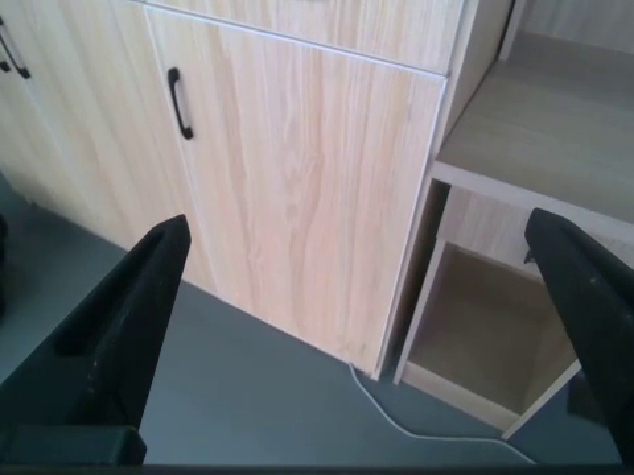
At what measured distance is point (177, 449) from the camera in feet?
3.09

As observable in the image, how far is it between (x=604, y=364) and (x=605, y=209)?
49.9 cm

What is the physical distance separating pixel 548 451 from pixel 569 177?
72.6cm

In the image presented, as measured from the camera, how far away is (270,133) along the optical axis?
0.66m

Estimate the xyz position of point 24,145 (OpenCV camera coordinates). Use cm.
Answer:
(-72.6, -22.8, 108.2)

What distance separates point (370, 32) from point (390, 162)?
0.557ft

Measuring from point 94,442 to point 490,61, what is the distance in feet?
2.55

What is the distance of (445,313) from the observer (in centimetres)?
104.4

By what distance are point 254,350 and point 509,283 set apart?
2.204 ft

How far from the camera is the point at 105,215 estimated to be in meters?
1.12

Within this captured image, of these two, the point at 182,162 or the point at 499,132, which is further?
the point at 182,162

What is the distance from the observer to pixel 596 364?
0.10 meters

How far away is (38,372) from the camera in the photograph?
0.252 ft

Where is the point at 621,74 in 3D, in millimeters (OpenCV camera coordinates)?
(495, -265, 710)

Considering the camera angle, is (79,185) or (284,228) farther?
(79,185)

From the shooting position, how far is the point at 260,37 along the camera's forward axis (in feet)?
1.85

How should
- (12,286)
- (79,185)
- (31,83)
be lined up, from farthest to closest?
(12,286), (79,185), (31,83)

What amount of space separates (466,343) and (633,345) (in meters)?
0.98

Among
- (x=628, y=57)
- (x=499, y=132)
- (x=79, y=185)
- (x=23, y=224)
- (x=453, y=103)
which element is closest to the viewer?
(x=453, y=103)

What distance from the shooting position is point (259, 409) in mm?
1001

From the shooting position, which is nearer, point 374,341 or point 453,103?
point 453,103

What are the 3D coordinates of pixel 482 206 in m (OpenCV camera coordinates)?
(0.223, -0.039, 0.579)

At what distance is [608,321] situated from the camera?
9.2cm
